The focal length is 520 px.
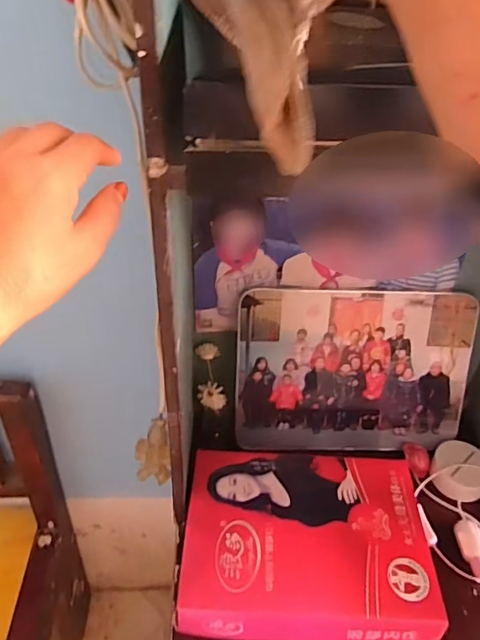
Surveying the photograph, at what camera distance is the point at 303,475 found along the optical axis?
0.820 metres

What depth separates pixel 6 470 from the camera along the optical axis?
3.525 ft

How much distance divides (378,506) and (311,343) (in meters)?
0.270

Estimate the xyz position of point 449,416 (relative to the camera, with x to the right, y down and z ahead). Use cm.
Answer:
(37.8, 17.4, 93.4)

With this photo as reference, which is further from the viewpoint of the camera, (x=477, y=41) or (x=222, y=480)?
(x=222, y=480)

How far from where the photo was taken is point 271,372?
0.886 meters

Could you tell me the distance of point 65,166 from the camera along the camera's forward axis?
0.282 metres

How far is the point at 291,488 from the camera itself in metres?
0.806

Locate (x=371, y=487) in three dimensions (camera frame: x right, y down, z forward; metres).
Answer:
(0.206, 0.260, 0.812)

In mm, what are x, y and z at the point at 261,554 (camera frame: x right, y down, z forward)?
(30, 320, 720)

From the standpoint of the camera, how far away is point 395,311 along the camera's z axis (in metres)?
0.859

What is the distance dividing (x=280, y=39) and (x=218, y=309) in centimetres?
61.8

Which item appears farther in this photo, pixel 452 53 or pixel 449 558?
pixel 449 558

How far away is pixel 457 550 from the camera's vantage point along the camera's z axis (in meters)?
0.806

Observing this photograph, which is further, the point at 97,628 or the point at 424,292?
the point at 97,628

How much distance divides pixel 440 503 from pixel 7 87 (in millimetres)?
1045

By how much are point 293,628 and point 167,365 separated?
0.385 m

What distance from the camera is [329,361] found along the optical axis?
0.881 metres

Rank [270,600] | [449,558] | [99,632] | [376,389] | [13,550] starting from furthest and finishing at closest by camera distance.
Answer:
[99,632] > [13,550] > [376,389] > [449,558] > [270,600]

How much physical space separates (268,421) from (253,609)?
12.08 inches

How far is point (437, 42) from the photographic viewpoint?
0.233m

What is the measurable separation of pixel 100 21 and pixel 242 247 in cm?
36.3

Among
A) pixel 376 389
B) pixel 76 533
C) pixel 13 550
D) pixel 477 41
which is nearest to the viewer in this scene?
pixel 477 41
